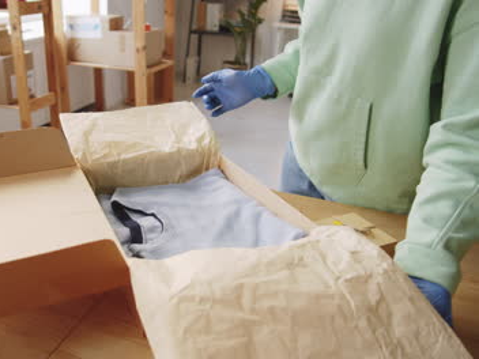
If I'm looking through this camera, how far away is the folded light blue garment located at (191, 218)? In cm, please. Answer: Roughly 96.4 cm from the viewpoint.
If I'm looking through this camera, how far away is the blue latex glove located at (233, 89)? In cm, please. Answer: Roughly 129.0 cm from the viewpoint.
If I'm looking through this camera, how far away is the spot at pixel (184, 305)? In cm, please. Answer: Roughly 67.9 cm from the viewpoint.
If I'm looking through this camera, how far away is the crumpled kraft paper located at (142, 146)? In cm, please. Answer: Roughly 105.8 cm from the viewpoint.
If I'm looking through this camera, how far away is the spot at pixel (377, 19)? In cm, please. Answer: Roughly 103.8 cm from the viewpoint.
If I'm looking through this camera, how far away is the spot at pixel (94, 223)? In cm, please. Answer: Roughly 88.1 cm from the viewpoint.
